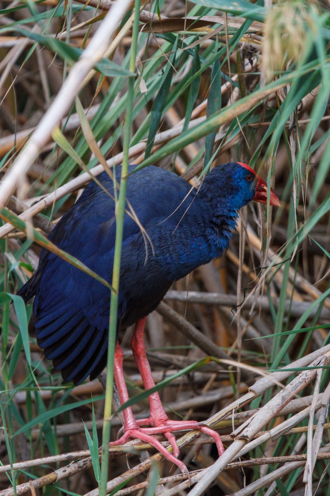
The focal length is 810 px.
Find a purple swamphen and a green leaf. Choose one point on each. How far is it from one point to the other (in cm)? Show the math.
Purple swamphen: at (143, 274), depth ≈ 111.9 cm
Green leaf: at (160, 103), depth ≈ 100.6 cm
Offset across the image ≈ 21.7 cm
Depth offset = 111.9 - 100.6 = 11.3 cm
Total distance = √(offset across the image² + depth offset²) = √(21.7² + 11.3²) = 24.5 cm
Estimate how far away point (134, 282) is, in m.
1.120
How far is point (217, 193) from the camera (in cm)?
116.7
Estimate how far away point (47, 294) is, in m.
1.192
